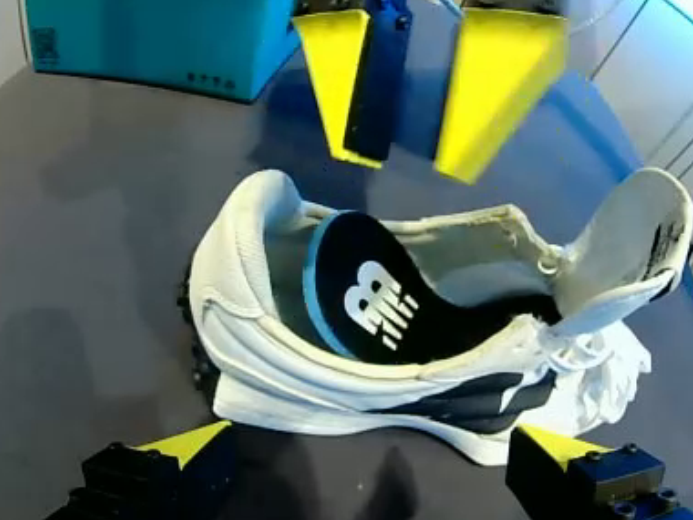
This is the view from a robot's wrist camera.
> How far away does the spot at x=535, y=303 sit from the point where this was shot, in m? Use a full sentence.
The z-distance from the camera to the spot at x=535, y=303 is 0.161 meters.
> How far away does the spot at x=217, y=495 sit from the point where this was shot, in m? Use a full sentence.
The z-distance from the camera to the spot at x=217, y=495 is 0.084 meters.
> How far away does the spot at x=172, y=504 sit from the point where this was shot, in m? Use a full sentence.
The z-distance from the camera to the spot at x=172, y=504 is 0.061 meters.
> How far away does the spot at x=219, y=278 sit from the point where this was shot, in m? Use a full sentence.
The z-distance from the camera to the spot at x=219, y=278 is 0.126 meters.
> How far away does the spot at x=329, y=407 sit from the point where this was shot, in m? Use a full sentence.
The z-distance from the camera to the spot at x=329, y=407 is 0.153 meters.
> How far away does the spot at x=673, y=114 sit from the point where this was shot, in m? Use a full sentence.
The z-distance from the camera to the spot at x=673, y=114 is 1.503 meters.
